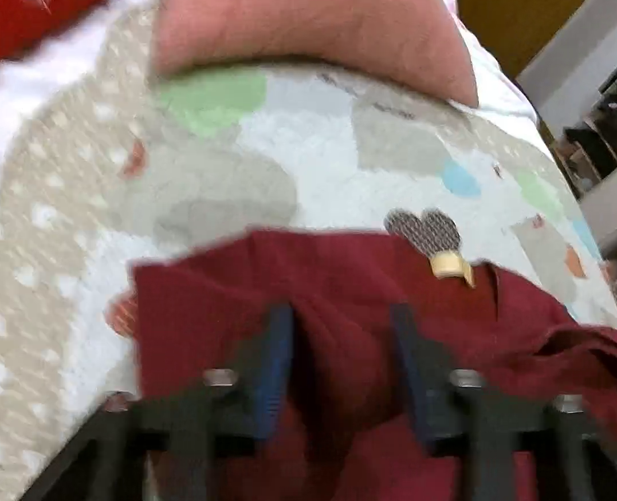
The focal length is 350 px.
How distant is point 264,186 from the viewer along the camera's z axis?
0.821 feet

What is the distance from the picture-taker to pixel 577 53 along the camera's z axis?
186.1 cm

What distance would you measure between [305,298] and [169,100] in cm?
18.8

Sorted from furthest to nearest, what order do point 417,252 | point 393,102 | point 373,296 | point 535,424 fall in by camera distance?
point 393,102
point 417,252
point 373,296
point 535,424

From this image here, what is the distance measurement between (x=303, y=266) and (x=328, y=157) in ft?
0.40

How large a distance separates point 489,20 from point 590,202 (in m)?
1.72

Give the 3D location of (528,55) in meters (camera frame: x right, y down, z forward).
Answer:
(1.872, -1.670, 2.267)

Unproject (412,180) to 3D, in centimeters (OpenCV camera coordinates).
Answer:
(9.5, -6.5, 31.2)

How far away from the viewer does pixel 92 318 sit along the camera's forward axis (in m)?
0.16

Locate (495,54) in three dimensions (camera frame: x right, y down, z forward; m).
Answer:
(1.530, -1.629, 2.305)

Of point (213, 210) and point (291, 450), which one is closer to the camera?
point (291, 450)

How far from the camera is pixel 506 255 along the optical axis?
0.31 meters

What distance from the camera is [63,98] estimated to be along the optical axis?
0.20 meters

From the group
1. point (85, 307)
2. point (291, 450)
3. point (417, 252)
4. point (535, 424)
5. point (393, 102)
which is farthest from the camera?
point (393, 102)

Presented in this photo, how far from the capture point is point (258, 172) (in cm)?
25.4

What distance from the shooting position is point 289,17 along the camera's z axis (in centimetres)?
25.1

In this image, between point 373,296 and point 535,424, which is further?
point 373,296

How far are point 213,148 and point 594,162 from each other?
223.4 centimetres

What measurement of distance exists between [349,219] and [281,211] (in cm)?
5.3

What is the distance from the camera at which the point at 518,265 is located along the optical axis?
0.31 meters

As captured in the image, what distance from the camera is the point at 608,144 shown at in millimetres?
1434

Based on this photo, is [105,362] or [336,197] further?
[336,197]

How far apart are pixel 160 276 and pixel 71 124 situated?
0.15 metres
